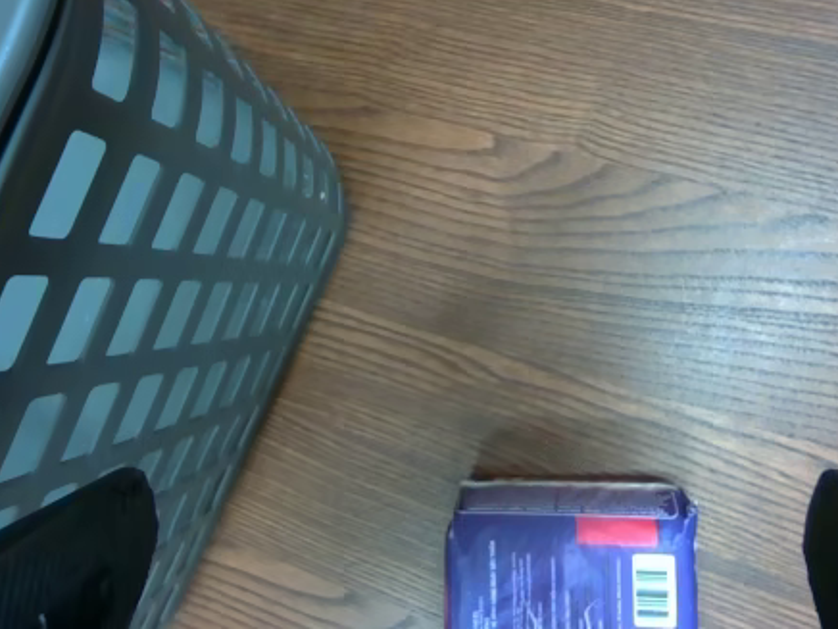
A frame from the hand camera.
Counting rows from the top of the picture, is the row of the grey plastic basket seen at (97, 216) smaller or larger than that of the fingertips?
smaller
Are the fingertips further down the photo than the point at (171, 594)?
no
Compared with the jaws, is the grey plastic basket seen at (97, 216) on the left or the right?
left
